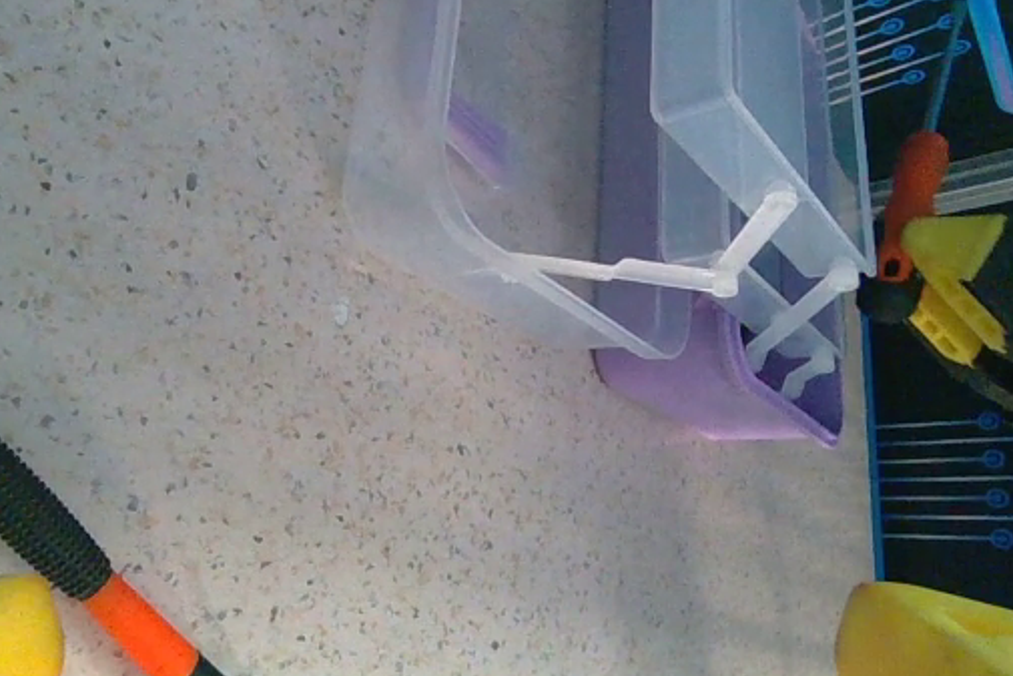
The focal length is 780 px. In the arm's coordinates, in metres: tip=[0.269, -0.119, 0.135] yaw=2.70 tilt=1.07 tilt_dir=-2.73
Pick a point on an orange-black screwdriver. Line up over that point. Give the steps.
Orange-black screwdriver: at (55, 548)
Going straight down, the gripper lands at: (15, 579)
Gap right in the picture ≈ 0.003 m
Gap up in the picture ≈ 0.007 m
Picture right, in the arm's axes = (cos(yaw), sin(yaw)) = (cos(2.70), sin(2.70)) = (-0.904, 0.427)
Picture up, in the arm's axes = (-sin(yaw), cos(yaw)) = (-0.427, -0.904)
Move = gap right × picture right + gap up × picture up = 0.003 × (-0.904, 0.427) + 0.007 × (-0.427, -0.904) = (-0.006, -0.005) m
New position = tip + move = (0.269, -0.119) + (-0.006, -0.005) = (0.263, -0.124) m
Distance to move = √((-0.006)² + (-0.005)²) = 0.008 m
Lined up already (within 0.02 m)? 0.008 < 0.02, so yes
